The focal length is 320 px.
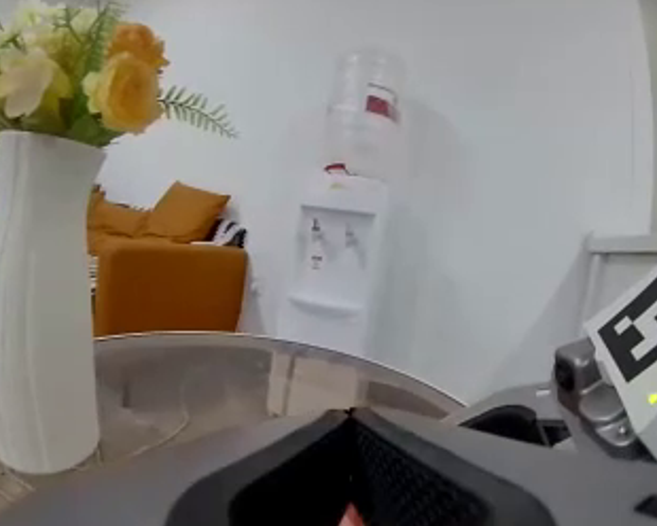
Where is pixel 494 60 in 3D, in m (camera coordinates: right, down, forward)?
(0.683, -0.837, 1.076)

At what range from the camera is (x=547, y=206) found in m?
1.039

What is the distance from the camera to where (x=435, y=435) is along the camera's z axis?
0.271ft

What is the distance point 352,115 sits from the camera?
1.001 m

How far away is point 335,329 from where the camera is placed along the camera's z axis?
0.993 metres

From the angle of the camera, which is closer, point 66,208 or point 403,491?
point 403,491

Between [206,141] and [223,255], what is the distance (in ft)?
2.288

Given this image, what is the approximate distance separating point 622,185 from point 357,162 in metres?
1.037

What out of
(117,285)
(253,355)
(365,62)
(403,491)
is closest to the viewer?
(403,491)

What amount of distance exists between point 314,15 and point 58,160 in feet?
5.510

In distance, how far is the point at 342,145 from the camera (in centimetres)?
103.2

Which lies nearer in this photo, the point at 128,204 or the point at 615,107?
the point at 615,107

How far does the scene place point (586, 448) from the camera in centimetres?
11.3

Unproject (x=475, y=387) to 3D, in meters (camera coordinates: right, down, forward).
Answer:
(0.573, 0.495, 1.144)

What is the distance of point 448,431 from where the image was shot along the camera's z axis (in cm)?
8.6

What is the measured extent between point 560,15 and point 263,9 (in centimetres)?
150.2

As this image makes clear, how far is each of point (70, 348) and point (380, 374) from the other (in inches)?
17.48

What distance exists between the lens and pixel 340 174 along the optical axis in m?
1.000

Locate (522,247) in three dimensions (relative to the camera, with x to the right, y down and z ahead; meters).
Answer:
(0.727, -0.054, 1.078)

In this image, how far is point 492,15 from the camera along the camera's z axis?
1063 millimetres

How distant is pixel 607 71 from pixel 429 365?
4.724 feet

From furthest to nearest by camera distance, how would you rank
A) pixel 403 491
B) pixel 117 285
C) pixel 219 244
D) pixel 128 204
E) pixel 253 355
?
pixel 128 204, pixel 219 244, pixel 117 285, pixel 253 355, pixel 403 491
